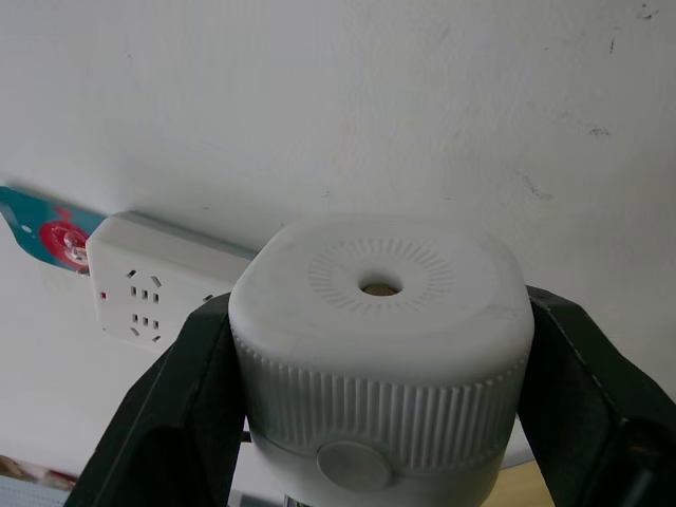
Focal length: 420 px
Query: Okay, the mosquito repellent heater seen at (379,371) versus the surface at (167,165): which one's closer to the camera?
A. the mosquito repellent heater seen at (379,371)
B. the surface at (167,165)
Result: A
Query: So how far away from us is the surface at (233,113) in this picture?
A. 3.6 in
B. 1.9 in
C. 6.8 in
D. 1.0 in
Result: C
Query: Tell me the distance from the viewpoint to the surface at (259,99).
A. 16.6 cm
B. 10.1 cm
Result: A
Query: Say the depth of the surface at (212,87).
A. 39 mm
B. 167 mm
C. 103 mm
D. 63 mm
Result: B
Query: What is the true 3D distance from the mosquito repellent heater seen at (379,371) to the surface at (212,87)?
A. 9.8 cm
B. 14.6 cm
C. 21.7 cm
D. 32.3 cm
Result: B
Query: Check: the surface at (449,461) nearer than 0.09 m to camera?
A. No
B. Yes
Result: B
